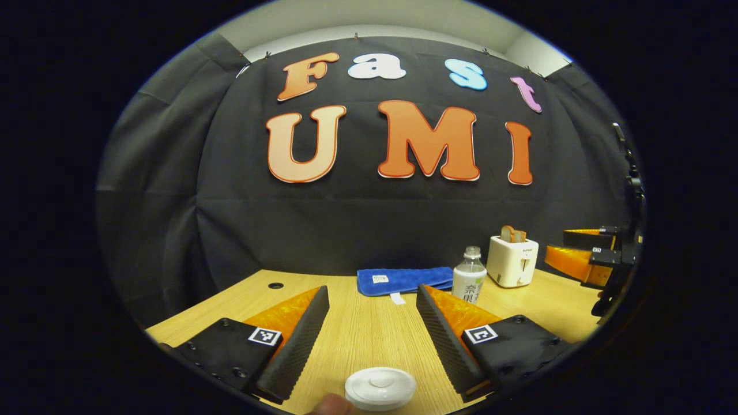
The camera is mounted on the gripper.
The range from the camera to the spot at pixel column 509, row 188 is 561 millimeters.
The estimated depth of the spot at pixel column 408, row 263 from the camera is 647 millimeters.
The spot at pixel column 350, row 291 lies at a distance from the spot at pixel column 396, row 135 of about 609 millimeters.
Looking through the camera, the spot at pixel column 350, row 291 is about 547 millimeters away.
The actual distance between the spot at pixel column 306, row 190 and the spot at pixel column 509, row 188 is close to 773 millimeters.
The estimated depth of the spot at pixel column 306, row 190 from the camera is 622 millimeters.
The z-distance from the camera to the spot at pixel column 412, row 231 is 624 millimeters.
